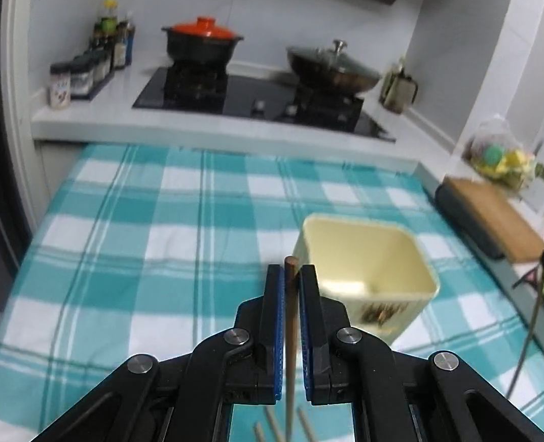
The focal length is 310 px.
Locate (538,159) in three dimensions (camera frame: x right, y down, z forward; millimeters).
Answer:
(880, -181, 743)

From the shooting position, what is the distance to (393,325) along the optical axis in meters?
0.346

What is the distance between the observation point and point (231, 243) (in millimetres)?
497

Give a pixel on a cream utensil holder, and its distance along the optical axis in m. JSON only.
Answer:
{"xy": [367, 265], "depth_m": 0.451}

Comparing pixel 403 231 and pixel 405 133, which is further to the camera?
pixel 405 133

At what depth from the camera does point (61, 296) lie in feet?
1.110

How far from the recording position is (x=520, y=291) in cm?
47.1

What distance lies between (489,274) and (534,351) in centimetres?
21.3

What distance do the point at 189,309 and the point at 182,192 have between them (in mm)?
252

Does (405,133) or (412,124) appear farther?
(412,124)

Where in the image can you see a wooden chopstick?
(289, 346)

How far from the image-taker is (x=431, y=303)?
18.61 inches

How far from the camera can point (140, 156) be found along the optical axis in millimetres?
620

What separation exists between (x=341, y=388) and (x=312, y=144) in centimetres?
70.8

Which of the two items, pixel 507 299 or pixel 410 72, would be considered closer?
pixel 507 299

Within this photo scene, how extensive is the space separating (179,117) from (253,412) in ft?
2.057

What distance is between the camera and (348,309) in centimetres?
31.1

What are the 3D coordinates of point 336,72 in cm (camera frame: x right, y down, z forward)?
(18.0, -41.3, 79.4)

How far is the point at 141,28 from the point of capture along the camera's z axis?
0.929 meters
